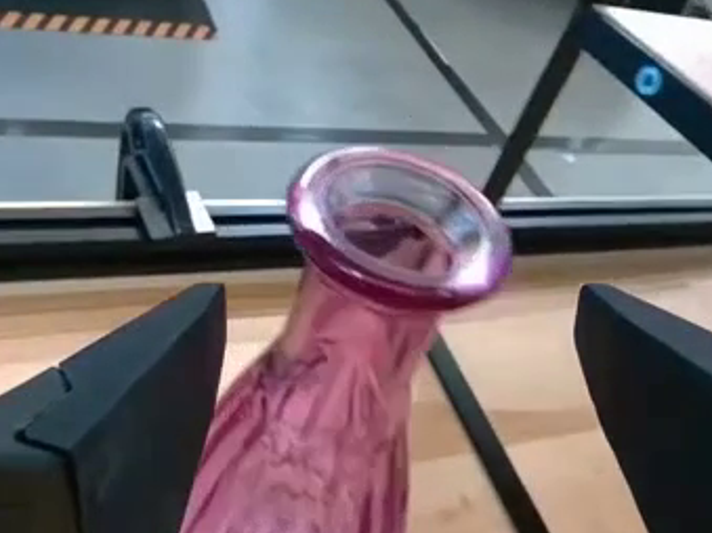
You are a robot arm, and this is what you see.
**Question:** Please estimate the fingertips' distance from the upright pink vase near (334, 380). Give it in millimeters. Tell me briefly.
**Answer:** 16 millimetres from the fingertips.

